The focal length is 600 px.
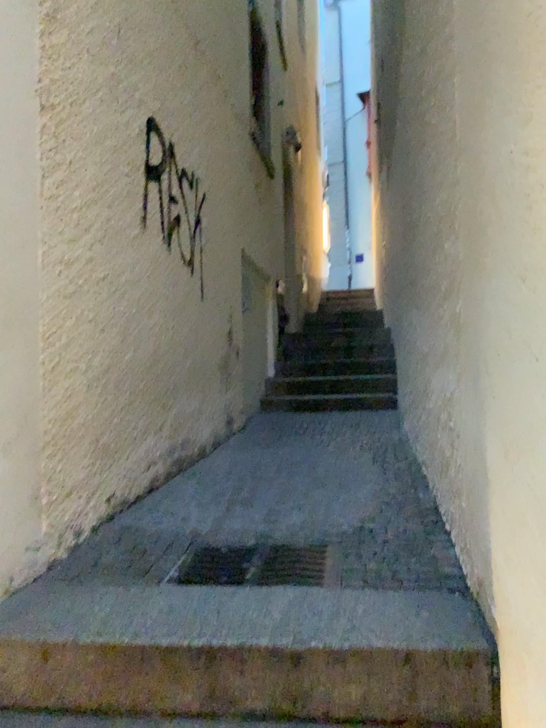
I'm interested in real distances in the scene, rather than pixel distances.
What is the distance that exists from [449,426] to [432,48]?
1.35m

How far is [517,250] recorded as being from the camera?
3.29 feet

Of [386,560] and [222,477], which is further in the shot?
[222,477]

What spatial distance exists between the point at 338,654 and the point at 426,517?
3.59 ft

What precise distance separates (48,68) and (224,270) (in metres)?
2.66

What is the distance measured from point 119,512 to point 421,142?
2.06 meters

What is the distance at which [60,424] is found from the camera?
6.74 ft

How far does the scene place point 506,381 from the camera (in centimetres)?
112

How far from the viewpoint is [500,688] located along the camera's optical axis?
1.16m

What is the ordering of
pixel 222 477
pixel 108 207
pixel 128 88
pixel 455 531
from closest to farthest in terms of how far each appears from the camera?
1. pixel 455 531
2. pixel 108 207
3. pixel 128 88
4. pixel 222 477

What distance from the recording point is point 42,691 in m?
1.40

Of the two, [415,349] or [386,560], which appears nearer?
[386,560]

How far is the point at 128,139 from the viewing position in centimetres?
270

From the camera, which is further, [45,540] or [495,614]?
[45,540]

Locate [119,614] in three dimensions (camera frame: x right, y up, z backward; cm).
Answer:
(-40, -68, -159)

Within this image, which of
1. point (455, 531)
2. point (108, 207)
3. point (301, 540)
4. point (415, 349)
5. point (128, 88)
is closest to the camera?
point (455, 531)

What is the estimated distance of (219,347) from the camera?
441 cm

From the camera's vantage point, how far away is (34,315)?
1.88m

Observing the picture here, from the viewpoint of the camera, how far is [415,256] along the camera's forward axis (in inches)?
132

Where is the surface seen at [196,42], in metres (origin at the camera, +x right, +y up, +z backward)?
(-0.50, 2.09, -4.03)

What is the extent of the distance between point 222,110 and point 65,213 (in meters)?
3.04

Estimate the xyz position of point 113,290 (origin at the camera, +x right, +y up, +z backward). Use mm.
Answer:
(-666, 278, -2547)

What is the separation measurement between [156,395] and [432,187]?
1653 millimetres
